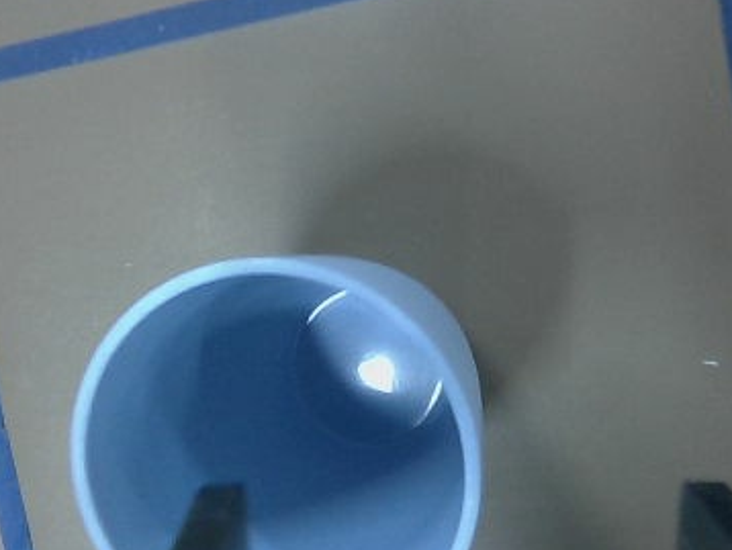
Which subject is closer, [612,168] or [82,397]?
[82,397]

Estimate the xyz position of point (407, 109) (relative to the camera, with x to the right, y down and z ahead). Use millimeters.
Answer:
(12, -46, 267)

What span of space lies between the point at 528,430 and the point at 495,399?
0.013m

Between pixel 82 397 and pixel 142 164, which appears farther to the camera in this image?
pixel 142 164

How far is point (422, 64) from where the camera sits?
0.265 metres

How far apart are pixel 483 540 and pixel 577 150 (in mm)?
115

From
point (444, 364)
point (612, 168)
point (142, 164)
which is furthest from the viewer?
point (142, 164)

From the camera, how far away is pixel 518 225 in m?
0.264

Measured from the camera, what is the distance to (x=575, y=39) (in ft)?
0.841

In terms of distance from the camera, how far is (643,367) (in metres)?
0.262

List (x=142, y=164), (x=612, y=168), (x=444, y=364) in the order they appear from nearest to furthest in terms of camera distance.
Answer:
(x=444, y=364), (x=612, y=168), (x=142, y=164)

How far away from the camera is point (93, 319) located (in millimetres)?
291

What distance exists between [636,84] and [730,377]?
0.274ft

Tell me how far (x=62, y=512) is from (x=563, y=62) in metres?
0.202

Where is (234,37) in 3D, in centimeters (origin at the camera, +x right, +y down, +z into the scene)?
(-3.7, -6.7, 27.4)

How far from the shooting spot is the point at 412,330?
189 millimetres

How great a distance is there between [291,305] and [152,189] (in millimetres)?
55

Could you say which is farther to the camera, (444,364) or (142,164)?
(142,164)

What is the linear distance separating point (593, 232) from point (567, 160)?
0.021m

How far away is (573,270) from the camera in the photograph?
0.263 metres

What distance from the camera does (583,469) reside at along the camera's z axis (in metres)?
0.268

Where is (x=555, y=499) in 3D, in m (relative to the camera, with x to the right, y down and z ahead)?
(0.054, 0.064, 0.270)

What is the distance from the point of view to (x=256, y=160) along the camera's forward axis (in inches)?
10.88
